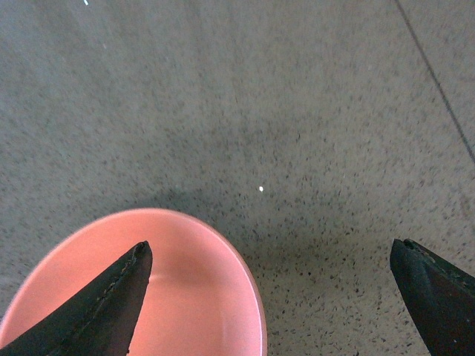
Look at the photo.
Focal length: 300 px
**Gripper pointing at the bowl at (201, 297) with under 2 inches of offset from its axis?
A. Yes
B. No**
B.

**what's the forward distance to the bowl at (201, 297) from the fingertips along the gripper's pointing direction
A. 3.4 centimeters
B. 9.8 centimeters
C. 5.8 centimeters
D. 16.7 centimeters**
C.

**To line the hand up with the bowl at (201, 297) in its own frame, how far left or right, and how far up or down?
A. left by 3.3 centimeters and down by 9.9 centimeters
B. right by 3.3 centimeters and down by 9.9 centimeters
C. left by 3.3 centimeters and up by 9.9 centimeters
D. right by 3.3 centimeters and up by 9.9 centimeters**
A.

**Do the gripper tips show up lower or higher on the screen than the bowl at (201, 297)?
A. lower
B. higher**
B.

